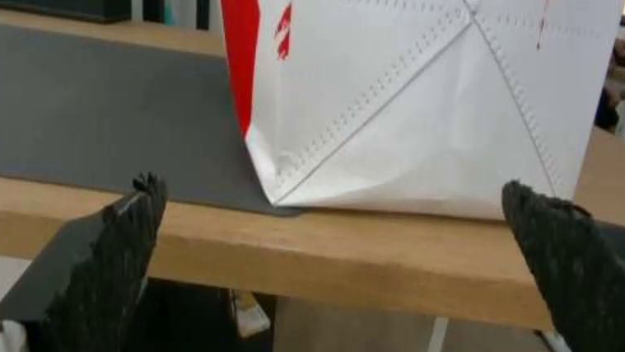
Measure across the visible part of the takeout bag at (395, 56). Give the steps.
Physical size ≈ 22.0 cm
Opposite edges: (227, 56), (608, 56)
Size in the image = 608 - 227 = 381 px
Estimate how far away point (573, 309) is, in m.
0.09
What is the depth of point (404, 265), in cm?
20.5
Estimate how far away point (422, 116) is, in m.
0.22
